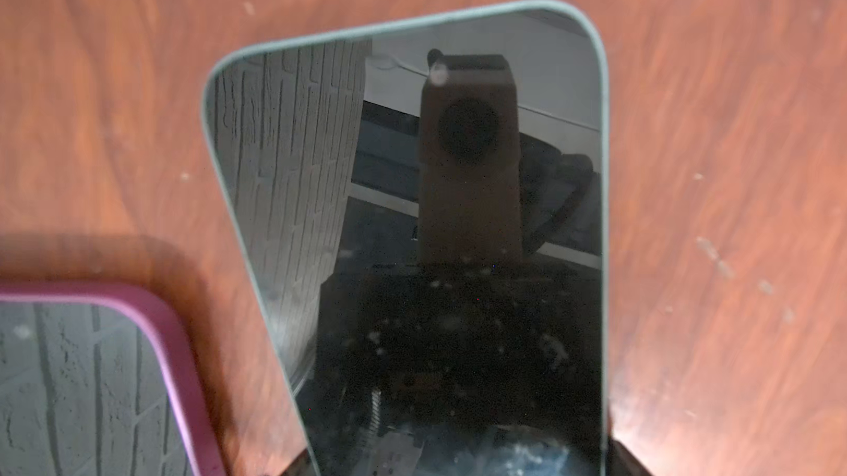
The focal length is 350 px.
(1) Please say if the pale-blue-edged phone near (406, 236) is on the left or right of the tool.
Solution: Pretty sure it's left.
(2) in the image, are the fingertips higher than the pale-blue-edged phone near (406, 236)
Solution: No.
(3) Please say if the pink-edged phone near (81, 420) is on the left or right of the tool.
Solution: Pretty sure it's left.
